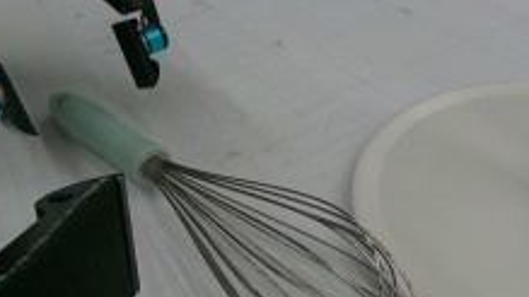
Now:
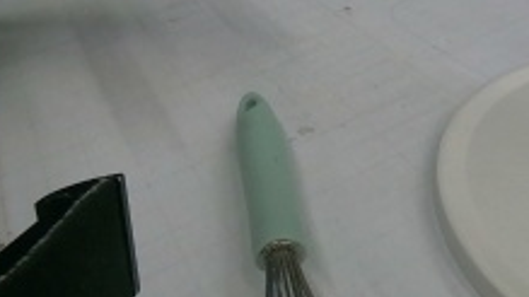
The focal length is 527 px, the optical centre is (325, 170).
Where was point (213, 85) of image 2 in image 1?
[146, 113]
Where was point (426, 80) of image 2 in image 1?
[349, 108]
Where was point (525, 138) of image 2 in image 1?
[434, 159]
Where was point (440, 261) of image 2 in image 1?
[354, 272]
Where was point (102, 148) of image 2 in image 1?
[30, 173]
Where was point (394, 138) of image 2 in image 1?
[317, 161]
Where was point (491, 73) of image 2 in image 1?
[409, 102]
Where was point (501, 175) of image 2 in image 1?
[411, 191]
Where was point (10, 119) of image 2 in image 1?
out of view
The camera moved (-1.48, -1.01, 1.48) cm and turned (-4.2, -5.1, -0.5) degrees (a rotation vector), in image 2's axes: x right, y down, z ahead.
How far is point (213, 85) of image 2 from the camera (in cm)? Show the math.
Match in image 1: (146, 113)
Lens distortion: small
With the camera's turn undone = (146, 113) rotated by (4.2, 5.1, 0.5) degrees = (196, 74)
Disparity in x = 196 - 213 = -17 px
Pixels from centre = 196 - 325 = -129 px
Depth = (focal length * move right - pixels from centre * move ahead) / disparity = (527 * (-1.48) - (-129) * 1.48) / (-17) = (-779.96 - (-190.92)) / (-17) = -589.04 / (-17) = 34.6 cm
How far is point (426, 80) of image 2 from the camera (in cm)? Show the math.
Match in image 1: (349, 108)
Lens distortion: small
With the camera's turn undone = (349, 108) rotated by (4.2, 5.1, 0.5) degrees = (398, 68)
Disparity in x = 398 - 426 = -28 px
Pixels from centre = 398 - 325 = 73 px
Depth = (focal length * move right - pixels from centre * move ahead) / disparity = (527 * (-1.48) - 73 * 1.48) / (-28) = (-779.96 - 108.04) / (-28) = -888 / (-28) = 31.7 cm
